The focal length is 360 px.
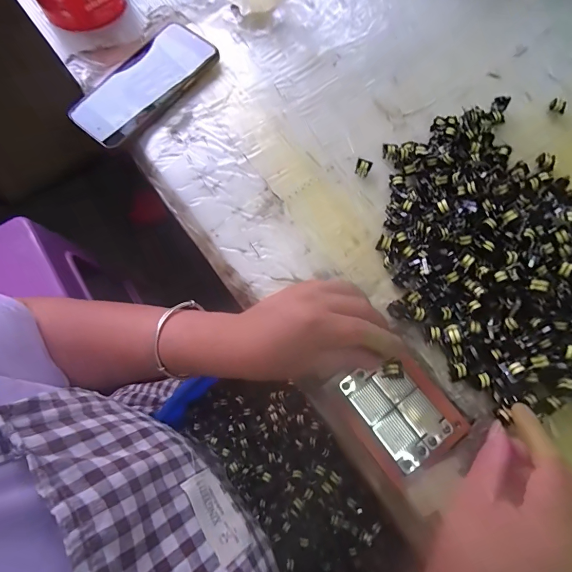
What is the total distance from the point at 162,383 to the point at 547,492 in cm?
45.7

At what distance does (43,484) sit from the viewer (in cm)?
17.5

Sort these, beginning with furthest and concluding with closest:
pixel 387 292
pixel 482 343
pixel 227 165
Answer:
pixel 227 165
pixel 387 292
pixel 482 343

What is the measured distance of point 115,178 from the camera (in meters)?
1.178

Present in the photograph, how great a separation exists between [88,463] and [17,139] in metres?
1.109

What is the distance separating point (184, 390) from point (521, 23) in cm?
59.0

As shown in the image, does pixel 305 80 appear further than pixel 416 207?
Yes

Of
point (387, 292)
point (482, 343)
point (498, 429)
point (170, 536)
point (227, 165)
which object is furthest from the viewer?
point (227, 165)

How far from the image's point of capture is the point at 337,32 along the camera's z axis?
418mm

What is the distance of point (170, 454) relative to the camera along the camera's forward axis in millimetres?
241

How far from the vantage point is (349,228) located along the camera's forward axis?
13.24 inches

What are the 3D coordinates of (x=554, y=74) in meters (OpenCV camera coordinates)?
(0.300, -0.236, 0.404)

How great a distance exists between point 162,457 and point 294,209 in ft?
0.767

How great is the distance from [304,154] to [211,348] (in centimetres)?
21.5

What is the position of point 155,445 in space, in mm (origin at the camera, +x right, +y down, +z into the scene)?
(-87, 107, 242)

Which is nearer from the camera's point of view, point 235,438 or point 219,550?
point 219,550

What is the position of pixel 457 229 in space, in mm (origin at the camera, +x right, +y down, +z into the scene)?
(141, -47, 297)

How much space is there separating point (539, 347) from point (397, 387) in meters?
0.107

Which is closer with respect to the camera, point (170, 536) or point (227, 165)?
point (170, 536)

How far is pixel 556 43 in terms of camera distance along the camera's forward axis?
418 mm

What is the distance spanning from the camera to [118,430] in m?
0.233

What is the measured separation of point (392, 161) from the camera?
35.9cm

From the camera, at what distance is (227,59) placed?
40.4 cm
